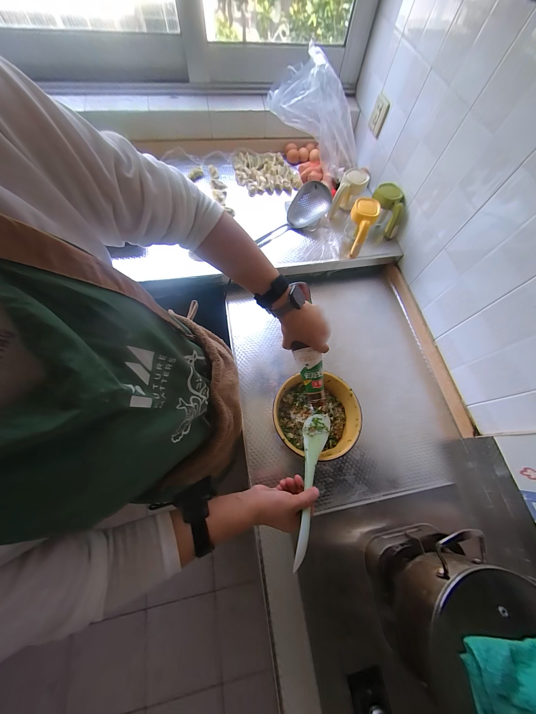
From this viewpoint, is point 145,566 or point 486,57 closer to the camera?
point 145,566

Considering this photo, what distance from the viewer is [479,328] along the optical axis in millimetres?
569

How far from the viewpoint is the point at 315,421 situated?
54.1 cm

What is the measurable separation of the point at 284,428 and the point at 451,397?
19.44 inches

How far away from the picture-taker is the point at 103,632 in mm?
970

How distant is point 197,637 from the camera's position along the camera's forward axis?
3.300 ft

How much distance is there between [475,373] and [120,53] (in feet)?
5.133

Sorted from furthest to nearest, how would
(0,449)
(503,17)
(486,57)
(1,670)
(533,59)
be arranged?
(1,670) → (486,57) → (503,17) → (533,59) → (0,449)

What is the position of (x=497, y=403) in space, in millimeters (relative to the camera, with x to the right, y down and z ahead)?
(536, 108, 552)

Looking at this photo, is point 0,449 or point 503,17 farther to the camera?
point 503,17

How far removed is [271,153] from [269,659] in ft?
6.578

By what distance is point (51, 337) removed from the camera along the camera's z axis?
6.62 inches

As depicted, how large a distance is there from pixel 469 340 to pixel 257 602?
4.352 ft

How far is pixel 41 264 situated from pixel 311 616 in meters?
0.887

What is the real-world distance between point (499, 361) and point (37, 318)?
77.8cm

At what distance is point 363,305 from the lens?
804mm

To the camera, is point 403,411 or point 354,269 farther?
point 354,269

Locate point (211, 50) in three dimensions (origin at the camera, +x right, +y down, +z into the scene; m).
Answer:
(-0.182, -0.986, 0.761)

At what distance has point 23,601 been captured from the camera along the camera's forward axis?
20.5 centimetres

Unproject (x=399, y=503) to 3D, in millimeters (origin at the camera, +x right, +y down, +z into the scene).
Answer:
(409, 455, 733)

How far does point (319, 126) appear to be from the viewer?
28.27 inches

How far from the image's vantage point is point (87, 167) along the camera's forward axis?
21.1 cm

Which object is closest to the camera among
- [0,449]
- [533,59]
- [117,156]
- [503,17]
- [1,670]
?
[0,449]
